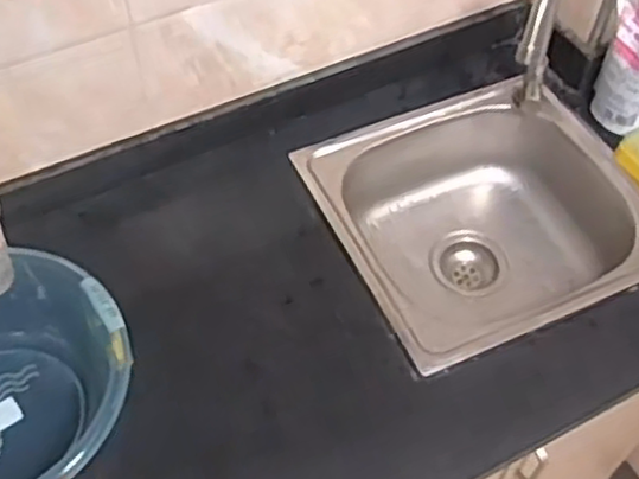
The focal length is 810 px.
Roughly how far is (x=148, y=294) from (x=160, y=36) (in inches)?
11.71

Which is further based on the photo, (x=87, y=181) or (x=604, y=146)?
(x=604, y=146)

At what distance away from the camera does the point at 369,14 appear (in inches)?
42.39

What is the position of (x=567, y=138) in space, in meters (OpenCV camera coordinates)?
(0.350, -0.143, 1.148)

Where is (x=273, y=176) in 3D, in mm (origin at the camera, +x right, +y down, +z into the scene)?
(-61, -83, 1066)

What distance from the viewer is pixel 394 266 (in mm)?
1181

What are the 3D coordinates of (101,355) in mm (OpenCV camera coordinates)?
(-230, 122, 855)

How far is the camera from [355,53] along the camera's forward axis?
44.00 inches

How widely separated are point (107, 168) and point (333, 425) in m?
0.433

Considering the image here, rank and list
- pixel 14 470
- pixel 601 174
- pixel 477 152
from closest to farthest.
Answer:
pixel 14 470 < pixel 601 174 < pixel 477 152

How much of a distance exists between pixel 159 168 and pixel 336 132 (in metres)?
0.265

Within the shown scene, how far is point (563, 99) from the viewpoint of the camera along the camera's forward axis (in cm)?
120.3

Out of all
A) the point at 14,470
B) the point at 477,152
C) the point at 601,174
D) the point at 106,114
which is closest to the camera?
the point at 14,470

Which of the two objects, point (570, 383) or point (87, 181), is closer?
point (570, 383)

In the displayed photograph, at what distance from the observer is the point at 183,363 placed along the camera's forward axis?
34.94 inches

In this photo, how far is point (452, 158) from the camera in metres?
1.244

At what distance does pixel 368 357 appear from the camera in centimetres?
91.3

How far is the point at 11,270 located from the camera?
943mm

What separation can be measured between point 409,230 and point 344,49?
0.928 feet

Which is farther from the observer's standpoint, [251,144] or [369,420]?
[251,144]

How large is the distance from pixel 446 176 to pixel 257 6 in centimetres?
42.4

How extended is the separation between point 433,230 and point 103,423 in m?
0.598

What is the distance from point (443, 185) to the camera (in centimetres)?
125.4
